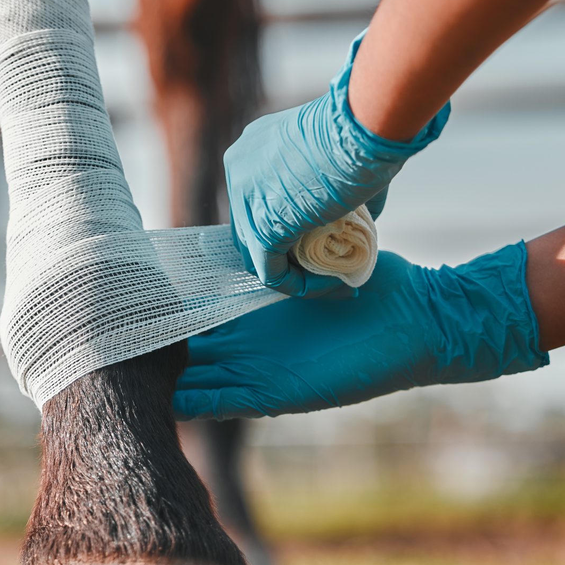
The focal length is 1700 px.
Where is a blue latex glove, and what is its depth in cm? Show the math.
Position in the image: (368, 342)
Opposite edges: (177, 385), (529, 303)
Apparent size = √((529 - 177)² + (385 - 303)²) = 361 px
Real size ≈ 18.5 cm
Depth = focal length × real size / apparent size = 1700 × 18.5 / 361 = 87.1 cm
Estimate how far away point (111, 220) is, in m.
0.824
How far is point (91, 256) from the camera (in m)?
0.807
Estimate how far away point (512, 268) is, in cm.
87.1
